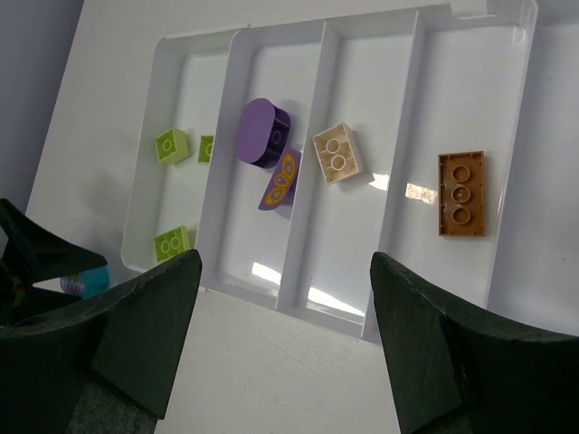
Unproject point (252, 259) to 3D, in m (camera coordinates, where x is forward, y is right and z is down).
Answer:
(0.366, -0.045, 0.046)

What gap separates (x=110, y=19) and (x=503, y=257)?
0.604 meters

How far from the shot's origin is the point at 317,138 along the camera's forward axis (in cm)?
31.5

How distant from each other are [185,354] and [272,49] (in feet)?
1.159

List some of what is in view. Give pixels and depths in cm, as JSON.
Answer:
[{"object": "tray", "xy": [298, 271], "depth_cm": 33.8}]

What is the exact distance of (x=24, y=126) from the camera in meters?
0.598

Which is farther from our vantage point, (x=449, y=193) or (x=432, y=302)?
(x=449, y=193)

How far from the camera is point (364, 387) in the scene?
0.998 ft

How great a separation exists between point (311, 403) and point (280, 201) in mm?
189

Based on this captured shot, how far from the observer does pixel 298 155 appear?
1.039 feet

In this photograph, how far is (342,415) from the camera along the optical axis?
311 millimetres

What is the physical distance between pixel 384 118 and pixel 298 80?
0.101 m

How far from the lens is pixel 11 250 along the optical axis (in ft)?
1.151

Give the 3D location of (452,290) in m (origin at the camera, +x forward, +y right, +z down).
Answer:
(0.273, 0.121, 0.058)

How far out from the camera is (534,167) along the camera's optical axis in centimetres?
25.5

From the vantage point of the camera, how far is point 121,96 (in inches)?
19.68

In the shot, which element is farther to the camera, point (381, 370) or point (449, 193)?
point (381, 370)

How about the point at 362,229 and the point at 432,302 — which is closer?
the point at 432,302
